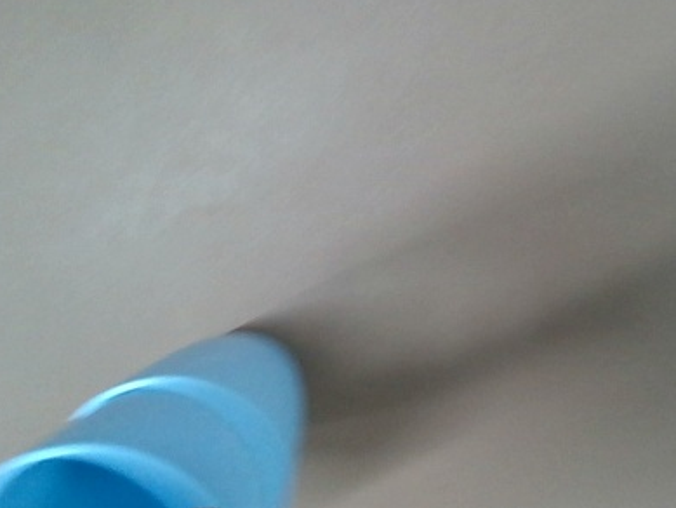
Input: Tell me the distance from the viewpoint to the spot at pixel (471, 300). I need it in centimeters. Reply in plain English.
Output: The camera's distance to the spot at pixel (471, 300) comes out to 31.6 centimetres.
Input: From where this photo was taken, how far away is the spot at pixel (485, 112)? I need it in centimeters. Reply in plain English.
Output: From the look of it, the spot at pixel (485, 112) is 30.4 centimetres from the camera.
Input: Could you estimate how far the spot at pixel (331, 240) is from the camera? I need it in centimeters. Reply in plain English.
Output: The estimated depth of the spot at pixel (331, 240) from the camera is 32.1 centimetres.
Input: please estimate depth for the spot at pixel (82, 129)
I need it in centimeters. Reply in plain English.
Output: The spot at pixel (82, 129) is at a depth of 32.8 centimetres.
